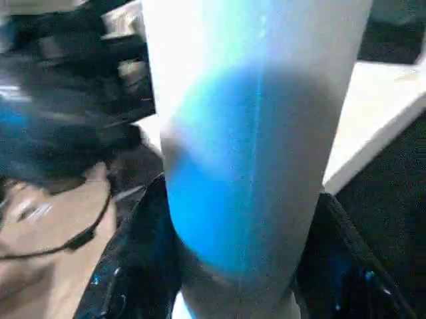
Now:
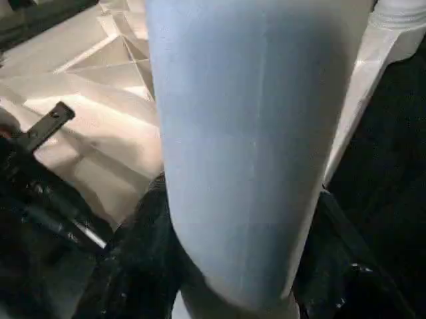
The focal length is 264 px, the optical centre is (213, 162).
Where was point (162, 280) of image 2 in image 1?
on the gripper
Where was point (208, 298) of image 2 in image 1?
on the gripper
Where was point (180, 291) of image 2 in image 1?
on the gripper
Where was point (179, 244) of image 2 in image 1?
on the gripper
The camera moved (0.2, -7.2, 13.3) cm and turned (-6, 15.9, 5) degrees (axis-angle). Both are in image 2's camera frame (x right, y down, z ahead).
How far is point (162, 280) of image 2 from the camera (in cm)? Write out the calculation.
In image 1: it moves with the camera, so can't triangulate
Depth ≈ 6.0 cm
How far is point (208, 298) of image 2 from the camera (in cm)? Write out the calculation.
In image 1: it moves with the camera, so can't triangulate
Depth ≈ 7.1 cm
